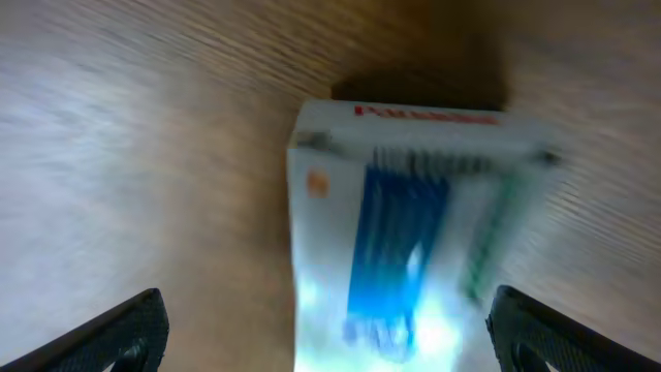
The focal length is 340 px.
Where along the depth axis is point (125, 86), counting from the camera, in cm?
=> roughly 8.4cm
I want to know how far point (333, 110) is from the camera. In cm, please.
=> roughly 6.8cm
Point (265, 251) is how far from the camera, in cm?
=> roughly 10.9cm
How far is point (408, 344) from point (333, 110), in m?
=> roughly 0.054m
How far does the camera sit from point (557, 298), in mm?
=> roughly 108mm
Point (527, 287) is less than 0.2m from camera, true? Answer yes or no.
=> yes
